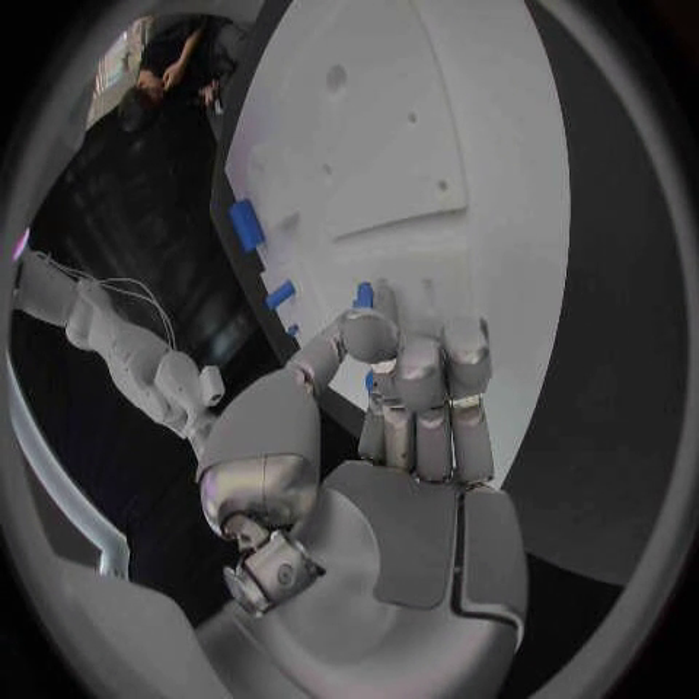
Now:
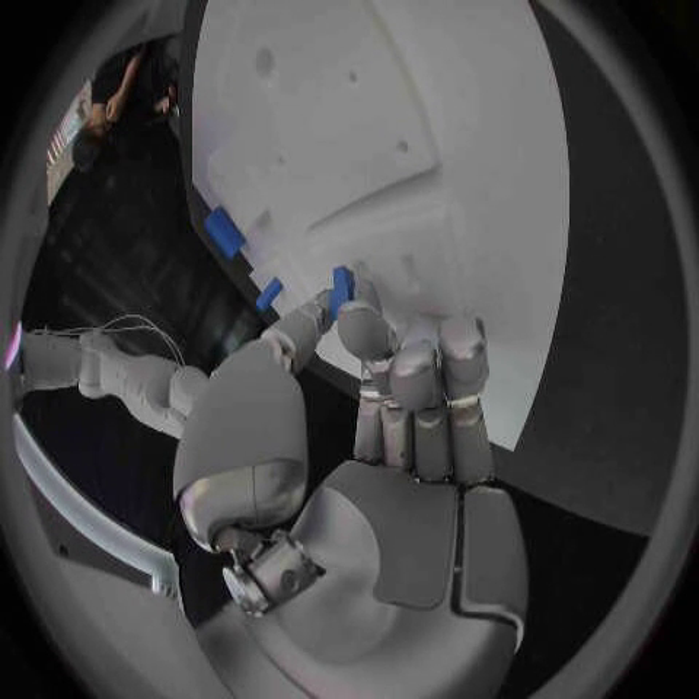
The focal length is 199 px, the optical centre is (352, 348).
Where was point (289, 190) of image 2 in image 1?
[326, 198]
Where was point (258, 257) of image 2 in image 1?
[275, 258]
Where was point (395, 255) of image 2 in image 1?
[416, 278]
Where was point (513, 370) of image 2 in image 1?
[507, 402]
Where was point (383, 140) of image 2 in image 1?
[426, 176]
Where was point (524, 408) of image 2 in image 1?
[514, 443]
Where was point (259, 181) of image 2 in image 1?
[297, 184]
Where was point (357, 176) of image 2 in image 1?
[397, 201]
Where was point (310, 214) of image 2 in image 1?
[343, 226]
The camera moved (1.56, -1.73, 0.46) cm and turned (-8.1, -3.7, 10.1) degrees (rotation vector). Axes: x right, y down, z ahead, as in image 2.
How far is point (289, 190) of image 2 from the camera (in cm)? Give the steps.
Same point in image 1: (326, 198)
Lens distortion: too large to triangulate
Estimated depth ≈ 12.0 cm
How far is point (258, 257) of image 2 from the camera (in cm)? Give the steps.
Same point in image 1: (275, 258)
Lens distortion: too large to triangulate
Estimated depth ≈ 25.5 cm
